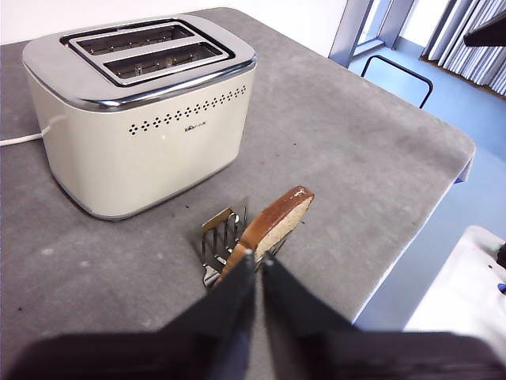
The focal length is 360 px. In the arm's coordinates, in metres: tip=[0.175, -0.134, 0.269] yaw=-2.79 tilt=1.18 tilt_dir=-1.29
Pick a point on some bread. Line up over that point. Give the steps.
Bread: at (277, 222)
Going straight down, the gripper lands: below the image
Error right in the image: about 0.038 m
Error up in the image: about 0.142 m
Image right, in the arm's axes = (cos(yaw), sin(yaw)) = (cos(-2.79), sin(-2.79)) = (-0.939, -0.344)
Image up, in the arm's axes = (-sin(yaw), cos(yaw)) = (0.344, -0.939)
Move = error right * image right + error up * image up = 0.038 * (-0.939, -0.344) + 0.142 * (0.344, -0.939) = (0.013, -0.146) m
Goal = tip + move = (0.175, -0.134) + (0.013, -0.146) = (0.188, -0.280) m
Distance to move = sqrt(0.013^2 + (-0.146)^2) = 0.147 m
Lined up already (within 0.02 m)? 0.147 >= 0.02, so no
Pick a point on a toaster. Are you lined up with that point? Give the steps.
Toaster: at (143, 134)
Going straight down, the gripper lands: below the image
Error right in the image: about -0.102 m
Error up in the image: about 0.233 m
Image right, in the arm's axes = (cos(yaw), sin(yaw)) = (cos(-2.79), sin(-2.79)) = (-0.939, -0.344)
Image up, in the arm's axes = (-sin(yaw), cos(yaw)) = (0.344, -0.939)
Move = error right * image right + error up * image up = -0.102 * (-0.939, -0.344) + 0.233 * (0.344, -0.939) = (0.176, -0.184) m
Goal = tip + move = (0.175, -0.134) + (0.176, -0.184) = (0.351, -0.318) m
Distance to move = sqrt(0.176^2 + (-0.184)^2) = 0.255 m
Lined up (within 0.02 m)? 0.255 >= 0.02, so no
